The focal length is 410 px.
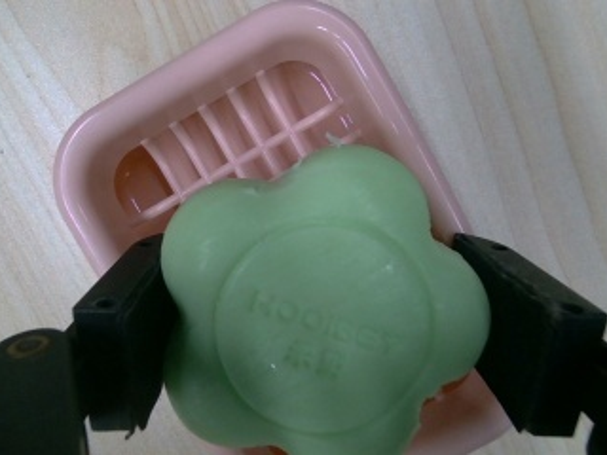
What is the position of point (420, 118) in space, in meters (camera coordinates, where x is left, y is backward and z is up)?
(-0.035, -0.128, 0.033)

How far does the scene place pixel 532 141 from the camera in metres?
0.13

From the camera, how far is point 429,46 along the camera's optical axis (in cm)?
12.6

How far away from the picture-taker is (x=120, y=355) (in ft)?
0.21

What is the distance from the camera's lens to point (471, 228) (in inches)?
5.26

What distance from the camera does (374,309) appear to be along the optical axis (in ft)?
0.22

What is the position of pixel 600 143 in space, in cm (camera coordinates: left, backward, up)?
(-9.1, -13.3, 2.6)

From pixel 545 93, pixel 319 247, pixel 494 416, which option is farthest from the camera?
pixel 545 93

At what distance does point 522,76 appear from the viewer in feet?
0.42

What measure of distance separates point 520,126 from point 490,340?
7.7cm

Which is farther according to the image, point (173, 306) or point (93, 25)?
point (93, 25)

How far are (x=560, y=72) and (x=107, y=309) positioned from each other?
0.14m

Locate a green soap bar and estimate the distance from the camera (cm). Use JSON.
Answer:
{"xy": [319, 313], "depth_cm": 6.7}

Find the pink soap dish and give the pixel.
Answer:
(158, 133)

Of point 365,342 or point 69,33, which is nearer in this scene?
point 365,342

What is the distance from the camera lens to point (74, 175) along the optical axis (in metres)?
0.09

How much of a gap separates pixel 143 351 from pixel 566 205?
0.429ft

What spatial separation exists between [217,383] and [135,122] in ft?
0.20

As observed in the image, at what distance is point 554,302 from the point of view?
7.0 centimetres
